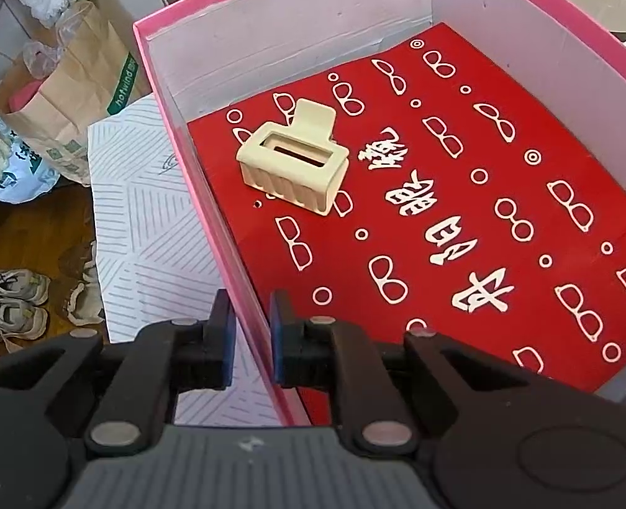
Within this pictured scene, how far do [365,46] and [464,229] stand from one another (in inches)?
5.91

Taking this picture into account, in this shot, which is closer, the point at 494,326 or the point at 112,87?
the point at 494,326

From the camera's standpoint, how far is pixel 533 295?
21.4 centimetres

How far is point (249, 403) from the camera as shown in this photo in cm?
22.1

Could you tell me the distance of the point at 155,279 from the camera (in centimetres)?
26.6

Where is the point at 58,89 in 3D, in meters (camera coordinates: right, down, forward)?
(-0.470, -0.301, 0.730)

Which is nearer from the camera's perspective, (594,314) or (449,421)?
(449,421)

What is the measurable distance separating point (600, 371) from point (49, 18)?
108.9cm

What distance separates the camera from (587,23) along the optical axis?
0.178m

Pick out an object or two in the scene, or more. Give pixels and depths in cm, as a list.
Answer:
- pink box [615,70]: 17.9 cm
- red printed sheet [461,212]: 24.1 cm

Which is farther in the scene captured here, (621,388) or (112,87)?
(112,87)

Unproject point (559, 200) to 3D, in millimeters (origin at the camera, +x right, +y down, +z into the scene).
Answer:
(137, -25, 229)

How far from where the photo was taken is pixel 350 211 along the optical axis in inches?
9.99

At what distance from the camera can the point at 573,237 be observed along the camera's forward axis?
0.719 ft

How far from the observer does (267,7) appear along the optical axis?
9.71 inches

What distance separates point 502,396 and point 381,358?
0.100 feet

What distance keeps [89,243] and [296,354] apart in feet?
3.586

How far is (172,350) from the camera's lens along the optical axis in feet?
0.293
